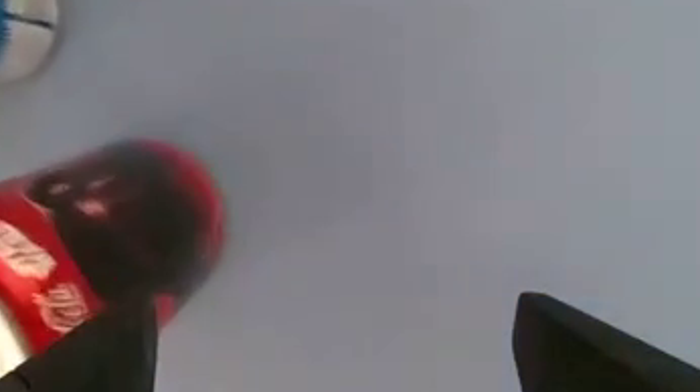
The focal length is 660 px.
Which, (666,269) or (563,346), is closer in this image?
(563,346)

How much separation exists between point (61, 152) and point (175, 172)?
0.059 metres

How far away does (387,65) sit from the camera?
219 mm

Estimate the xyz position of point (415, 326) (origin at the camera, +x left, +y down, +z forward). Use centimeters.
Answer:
(-2.3, 4.6, 23.6)

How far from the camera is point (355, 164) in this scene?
22.7 cm

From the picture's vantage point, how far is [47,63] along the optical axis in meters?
0.237

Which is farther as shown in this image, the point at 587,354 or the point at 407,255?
the point at 407,255

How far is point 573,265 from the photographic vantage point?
0.733ft

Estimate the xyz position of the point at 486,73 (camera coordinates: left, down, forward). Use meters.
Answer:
(-0.042, -0.038, 0.215)

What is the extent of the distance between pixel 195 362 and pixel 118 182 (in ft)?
0.314

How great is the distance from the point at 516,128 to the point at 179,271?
116 mm

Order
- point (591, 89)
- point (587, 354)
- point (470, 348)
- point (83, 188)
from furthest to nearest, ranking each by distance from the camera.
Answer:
point (470, 348), point (591, 89), point (83, 188), point (587, 354)

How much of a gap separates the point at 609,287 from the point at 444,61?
0.300 ft

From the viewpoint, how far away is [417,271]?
23.2 centimetres

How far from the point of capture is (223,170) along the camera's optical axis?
0.772ft

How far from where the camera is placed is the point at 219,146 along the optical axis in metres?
0.234

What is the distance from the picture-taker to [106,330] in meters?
0.084

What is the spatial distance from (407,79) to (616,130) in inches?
2.59

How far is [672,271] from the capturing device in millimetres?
219

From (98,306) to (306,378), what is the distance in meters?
0.115

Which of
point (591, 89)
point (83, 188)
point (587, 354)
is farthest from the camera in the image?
point (591, 89)

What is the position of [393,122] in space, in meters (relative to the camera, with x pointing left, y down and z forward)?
(-0.014, -0.024, 0.223)

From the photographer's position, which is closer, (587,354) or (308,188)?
(587,354)
